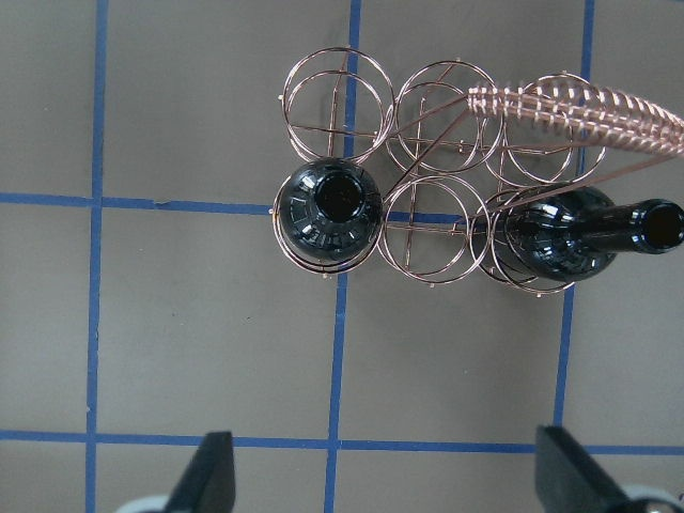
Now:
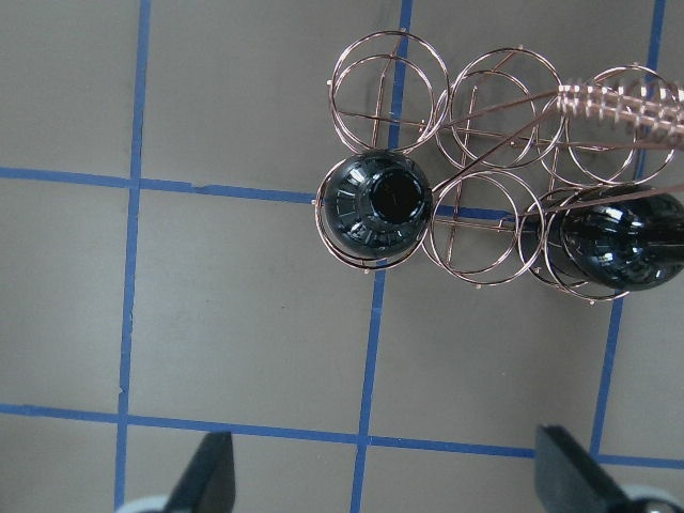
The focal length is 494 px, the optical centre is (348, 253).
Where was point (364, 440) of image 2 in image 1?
[335, 445]
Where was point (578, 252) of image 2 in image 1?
[521, 248]
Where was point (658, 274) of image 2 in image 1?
[593, 263]
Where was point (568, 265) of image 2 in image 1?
[514, 261]
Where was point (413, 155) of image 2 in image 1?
[365, 164]
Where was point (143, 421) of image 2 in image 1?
[112, 439]
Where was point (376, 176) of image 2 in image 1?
[320, 179]
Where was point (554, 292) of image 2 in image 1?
[507, 289]
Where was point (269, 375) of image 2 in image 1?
[238, 385]
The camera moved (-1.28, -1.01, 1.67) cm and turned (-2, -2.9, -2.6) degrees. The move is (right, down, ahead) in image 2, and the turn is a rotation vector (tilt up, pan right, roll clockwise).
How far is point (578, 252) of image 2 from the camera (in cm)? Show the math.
In image 1: (521, 248)
Lens distortion: small
Corrected for the turn = (521, 248) rotated by (2, 2.9, 2.6) degrees = (550, 239)
Disparity in x = 550 - 578 = -28 px
Pixels from centre = 550 - 348 = 202 px
Depth = (focal length * move right - pixels from centre * move ahead) / disparity = (494 * (-1.28) - 202 * 1.67) / (-28) = (-632.32 - 337.34) / (-28) = -969.66 / (-28) = 34.6 cm
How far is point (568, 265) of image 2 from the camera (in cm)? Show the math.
In image 1: (514, 261)
Lens distortion: small
Corrected for the turn = (514, 261) rotated by (2, 2.9, 2.6) degrees = (542, 252)
Disparity in x = 542 - 568 = -26 px
Pixels from centre = 542 - 348 = 194 px
Depth = (focal length * move right - pixels from centre * move ahead) / disparity = (494 * (-1.28) - 194 * 1.67) / (-26) = (-632.32 - 323.98) / (-26) = -956.3 / (-26) = 36.8 cm
